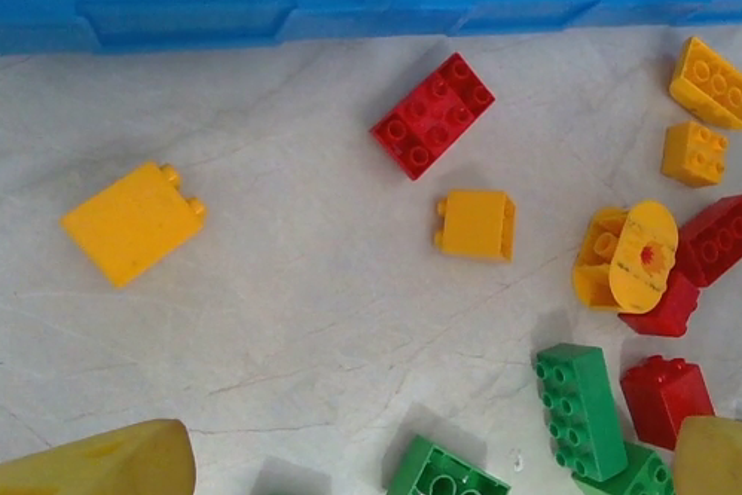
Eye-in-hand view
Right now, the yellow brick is 16.6 cm from the gripper tips.
